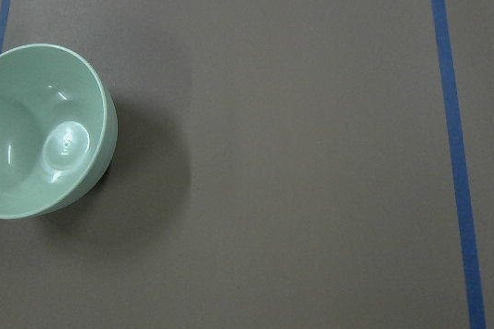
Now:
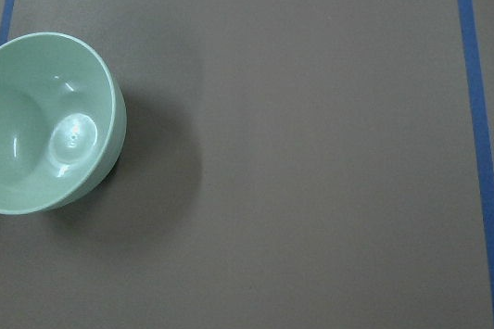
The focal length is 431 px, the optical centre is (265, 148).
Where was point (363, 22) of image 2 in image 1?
[344, 33]
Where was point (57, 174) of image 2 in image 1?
[51, 180]
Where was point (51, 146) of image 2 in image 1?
[44, 153]
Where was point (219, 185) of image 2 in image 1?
[207, 189]
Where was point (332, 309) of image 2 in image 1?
[315, 306]
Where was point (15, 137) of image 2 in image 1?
[9, 145]
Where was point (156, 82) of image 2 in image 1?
[146, 90]
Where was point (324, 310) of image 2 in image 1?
[308, 307]
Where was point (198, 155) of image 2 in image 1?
[187, 160]
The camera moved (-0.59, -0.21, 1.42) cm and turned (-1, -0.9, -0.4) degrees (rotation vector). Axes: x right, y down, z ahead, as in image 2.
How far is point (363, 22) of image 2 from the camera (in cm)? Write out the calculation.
In image 1: (344, 33)
Lens distortion: small
Corrected for the turn = (344, 33) rotated by (1, 0.9, 0.4) degrees = (352, 25)
Parallax in x = 352 − 363 = -11 px
Pixels from centre = 352 − 265 = 87 px
Depth = (focal length × move right − pixels from centre × move ahead) / parallax = (431 × (-0.59) − 87 × 1.42) / (-11) = (-254.29 − 123.54) / (-11) = -377.83 / (-11) = 34.3 cm
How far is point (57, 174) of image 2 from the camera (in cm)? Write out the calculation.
In image 1: (51, 180)
Lens distortion: small
Corrected for the turn = (51, 180) rotated by (1, 0.9, 0.4) degrees = (59, 171)
Parallax in y = 171 − 174 = -3 px, too small to triangulate
Estimated depth ≈ 34.4 cm
